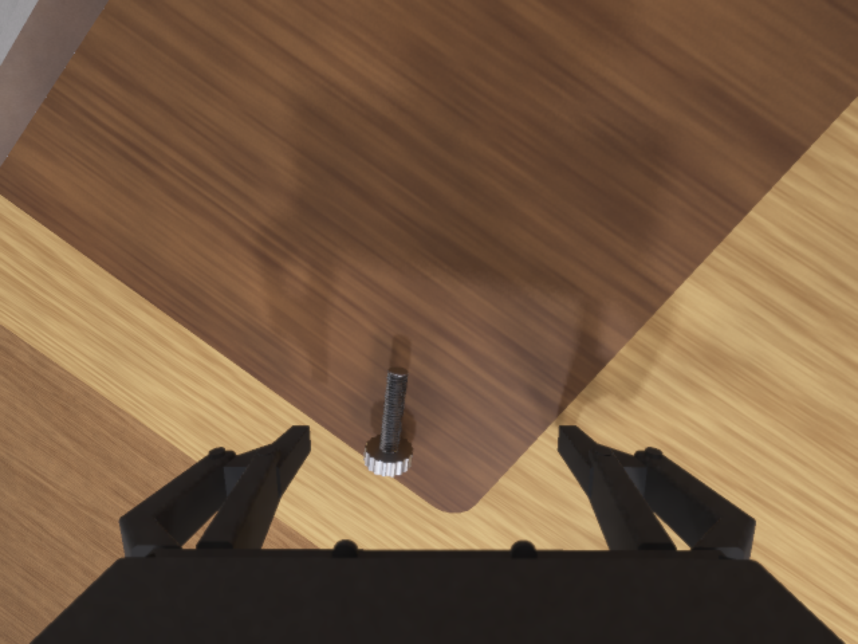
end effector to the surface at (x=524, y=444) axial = 0.7 centimetres
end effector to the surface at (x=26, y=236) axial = 4.5 centimetres
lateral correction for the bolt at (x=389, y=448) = left
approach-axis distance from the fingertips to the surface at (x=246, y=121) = 1.8 centimetres
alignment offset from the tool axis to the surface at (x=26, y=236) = left by 18.9 centimetres, then up by 7.6 centimetres
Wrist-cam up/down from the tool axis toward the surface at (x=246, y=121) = up
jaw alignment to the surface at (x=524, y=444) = right by 3.6 centimetres, then down by 0.6 centimetres
